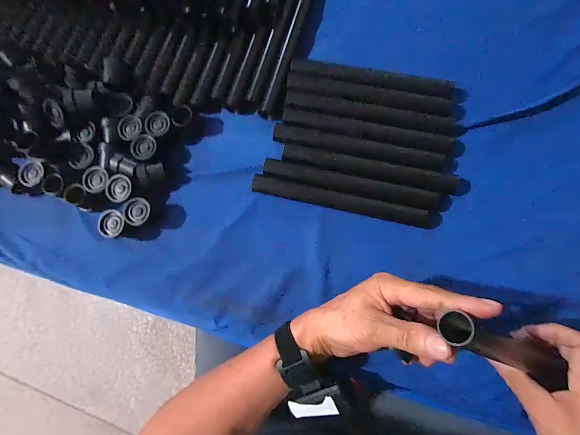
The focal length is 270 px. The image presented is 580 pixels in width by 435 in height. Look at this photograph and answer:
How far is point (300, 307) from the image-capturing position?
0.340 metres

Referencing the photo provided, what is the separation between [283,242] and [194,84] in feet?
0.854

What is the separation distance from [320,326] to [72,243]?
369 millimetres

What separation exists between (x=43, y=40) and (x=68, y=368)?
118.5 cm

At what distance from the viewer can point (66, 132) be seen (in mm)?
369

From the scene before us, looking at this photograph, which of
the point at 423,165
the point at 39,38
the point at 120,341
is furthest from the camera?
the point at 120,341

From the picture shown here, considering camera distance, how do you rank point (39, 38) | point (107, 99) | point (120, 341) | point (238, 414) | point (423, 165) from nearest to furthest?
point (238, 414) < point (423, 165) < point (107, 99) < point (39, 38) < point (120, 341)

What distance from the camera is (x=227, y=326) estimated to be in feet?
1.115

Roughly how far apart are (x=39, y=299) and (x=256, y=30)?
56.23 inches

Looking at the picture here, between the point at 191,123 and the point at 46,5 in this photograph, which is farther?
the point at 46,5

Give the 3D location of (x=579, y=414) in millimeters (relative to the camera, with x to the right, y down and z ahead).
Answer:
(239, 163, 224)

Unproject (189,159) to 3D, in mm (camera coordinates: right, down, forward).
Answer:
(-144, -82, 378)

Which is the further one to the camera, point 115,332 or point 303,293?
point 115,332

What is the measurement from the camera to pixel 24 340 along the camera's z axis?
106.1 centimetres

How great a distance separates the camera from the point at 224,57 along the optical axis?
390 mm

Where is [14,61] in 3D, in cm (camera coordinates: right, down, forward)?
(-41.0, -23.1, 38.9)

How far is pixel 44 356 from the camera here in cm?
106.0

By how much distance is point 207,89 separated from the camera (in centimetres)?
38.1

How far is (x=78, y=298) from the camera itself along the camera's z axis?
109.0cm

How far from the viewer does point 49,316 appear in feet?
3.619

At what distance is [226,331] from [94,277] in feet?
0.672

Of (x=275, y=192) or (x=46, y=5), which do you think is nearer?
(x=275, y=192)

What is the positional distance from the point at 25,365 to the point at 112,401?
1.261ft
